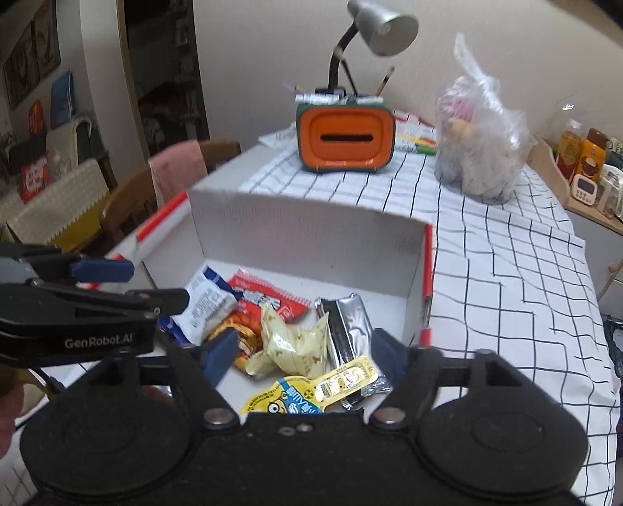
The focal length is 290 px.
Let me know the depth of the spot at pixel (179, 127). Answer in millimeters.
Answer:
2841 millimeters
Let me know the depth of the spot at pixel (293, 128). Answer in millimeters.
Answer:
797 millimeters
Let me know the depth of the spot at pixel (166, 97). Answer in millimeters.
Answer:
2756 millimeters
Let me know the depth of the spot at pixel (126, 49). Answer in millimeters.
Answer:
1277 millimeters
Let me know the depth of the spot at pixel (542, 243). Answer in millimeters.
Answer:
386 millimeters
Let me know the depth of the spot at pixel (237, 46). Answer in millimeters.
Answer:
832 millimeters
